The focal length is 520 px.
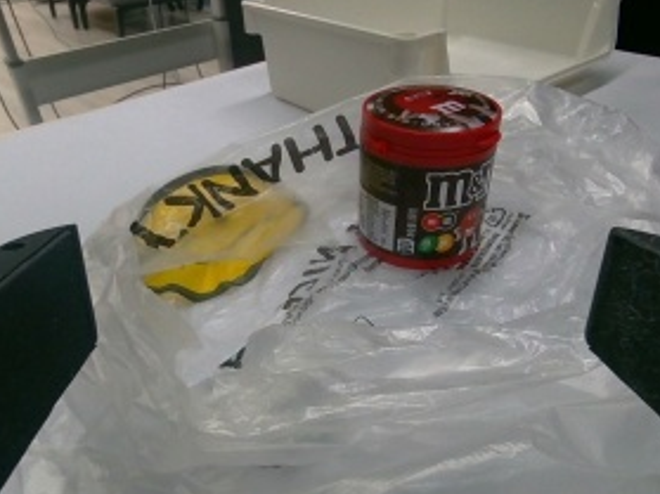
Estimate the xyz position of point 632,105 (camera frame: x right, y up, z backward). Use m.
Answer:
(0.254, 0.119, -0.444)

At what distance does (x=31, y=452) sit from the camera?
0.176m

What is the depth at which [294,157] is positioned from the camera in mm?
304

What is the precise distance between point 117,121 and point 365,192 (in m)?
0.288

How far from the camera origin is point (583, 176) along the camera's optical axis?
300 mm

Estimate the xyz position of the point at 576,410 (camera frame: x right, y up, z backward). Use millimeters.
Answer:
(69, -46, -145)

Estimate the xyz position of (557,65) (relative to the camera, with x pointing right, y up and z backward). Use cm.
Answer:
(21.9, 17.6, -50.8)

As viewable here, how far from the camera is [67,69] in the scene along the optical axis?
1.080m

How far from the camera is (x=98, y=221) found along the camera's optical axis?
0.307 m

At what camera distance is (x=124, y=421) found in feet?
0.512

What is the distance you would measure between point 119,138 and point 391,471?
1.148ft

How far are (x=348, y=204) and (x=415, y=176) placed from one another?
0.087 metres

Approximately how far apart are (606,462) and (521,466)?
28mm

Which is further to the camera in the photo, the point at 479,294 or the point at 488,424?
the point at 479,294

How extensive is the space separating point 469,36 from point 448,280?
445 millimetres

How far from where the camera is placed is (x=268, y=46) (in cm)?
43.4

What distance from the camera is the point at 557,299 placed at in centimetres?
23.7

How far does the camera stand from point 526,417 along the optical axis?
0.481 ft

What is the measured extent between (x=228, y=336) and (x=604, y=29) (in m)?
0.467

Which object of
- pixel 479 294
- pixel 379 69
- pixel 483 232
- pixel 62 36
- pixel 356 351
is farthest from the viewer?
pixel 62 36

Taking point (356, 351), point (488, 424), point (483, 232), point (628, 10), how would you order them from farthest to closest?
point (628, 10)
point (483, 232)
point (356, 351)
point (488, 424)

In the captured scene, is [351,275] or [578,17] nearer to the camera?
[351,275]

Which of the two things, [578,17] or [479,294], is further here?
[578,17]
